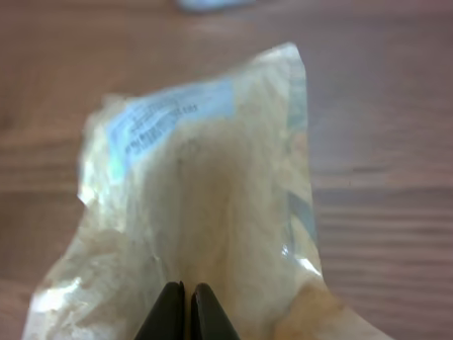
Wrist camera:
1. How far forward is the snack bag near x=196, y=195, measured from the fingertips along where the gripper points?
About 12.4 centimetres.
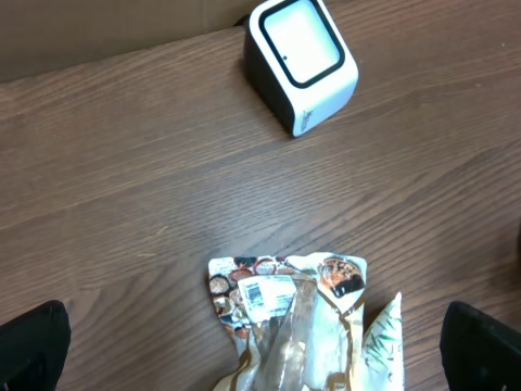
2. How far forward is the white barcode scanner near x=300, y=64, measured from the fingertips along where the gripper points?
About 30.2 centimetres.
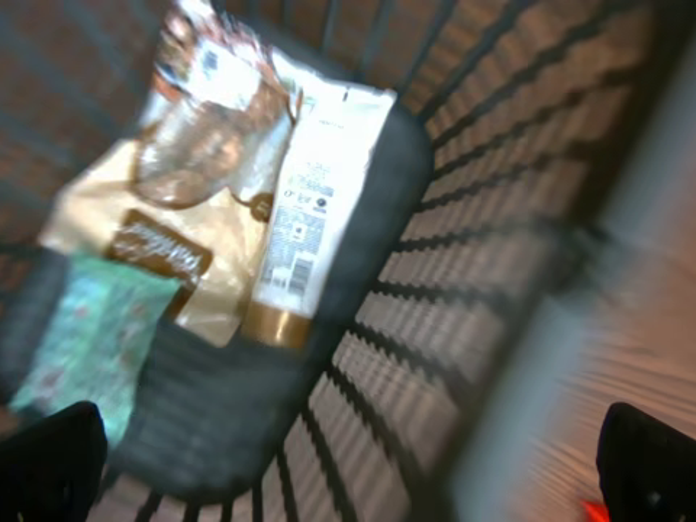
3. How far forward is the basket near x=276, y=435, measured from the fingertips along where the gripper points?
About 20.2 centimetres.
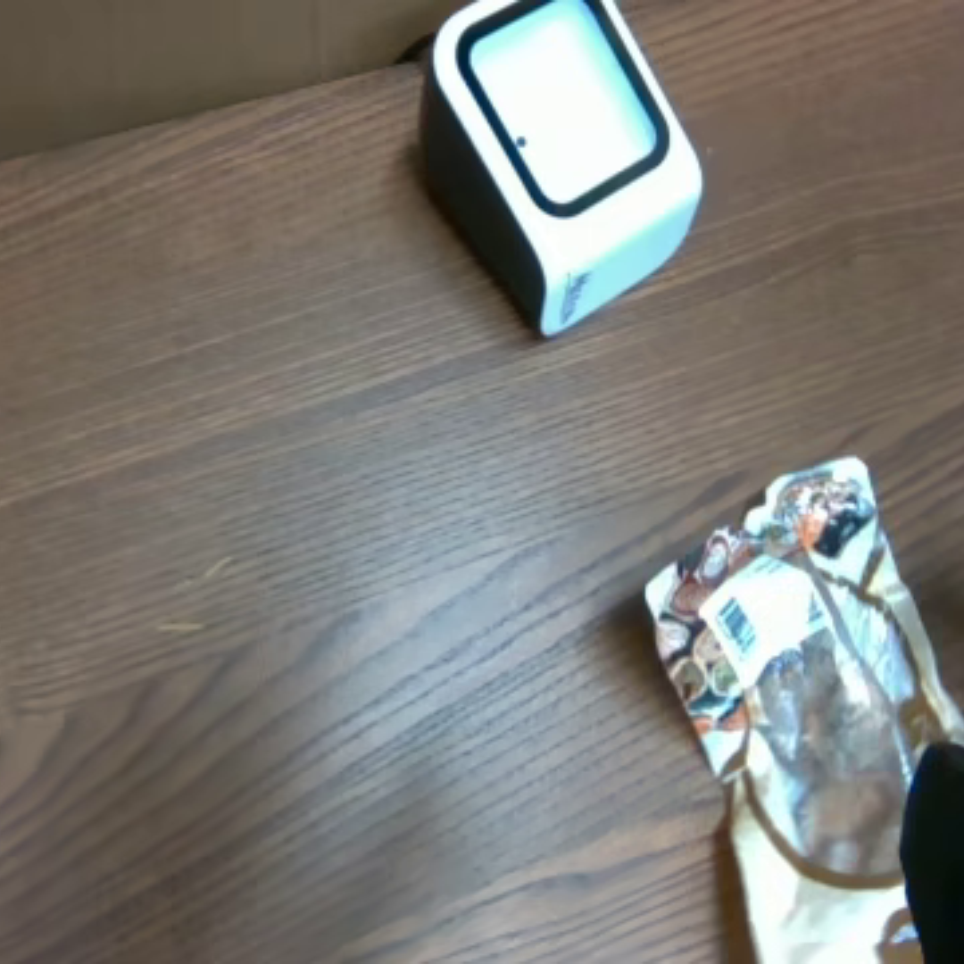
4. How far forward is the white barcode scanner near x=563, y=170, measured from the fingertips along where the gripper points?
About 30.2 centimetres.
